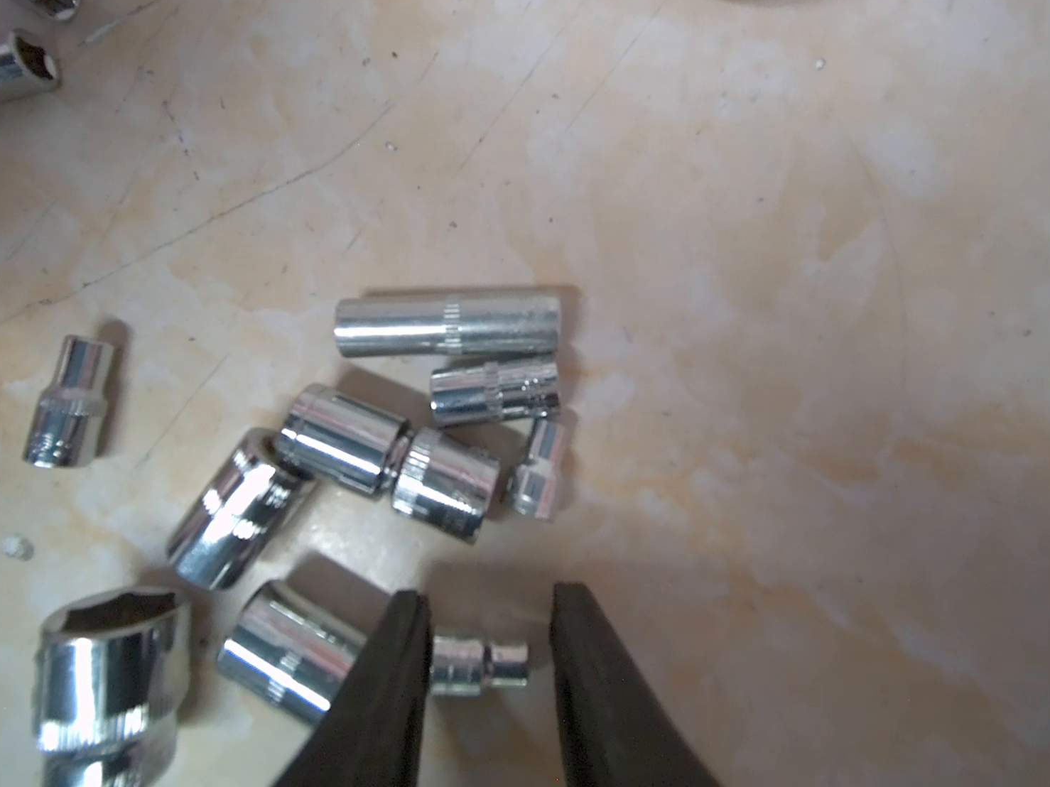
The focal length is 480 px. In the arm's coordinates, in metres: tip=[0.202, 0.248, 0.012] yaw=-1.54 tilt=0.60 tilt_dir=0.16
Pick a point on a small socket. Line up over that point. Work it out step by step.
Small socket: pixel (482, 660)
Spot straight below the gripper: (489, 613)
Error right in the picture ~ -0.001 m
Error up in the picture ~ -0.007 m
Picture right, in the arm's axes = (cos(yaw), sin(yaw)) = (cos(-1.54), sin(-1.54)) = (0.031, -1.000)
Picture up, in the arm's axes = (-sin(yaw), cos(yaw)) = (1.000, 0.031)
Move = error right * picture right + error up * picture up = -0.001 * (0.031, -1.000) + (-0.007) * (1.000, 0.031) = (-0.007, 0.001) m
New position = tip + move = (0.202, 0.248) + (-0.007, 0.001) = (0.195, 0.249) m
Length of the move = sqrt((-0.007)**2 + 0.001**2) = 0.007 m
Lined up already (within 0.02 m)? 0.007 < 0.02, so yes
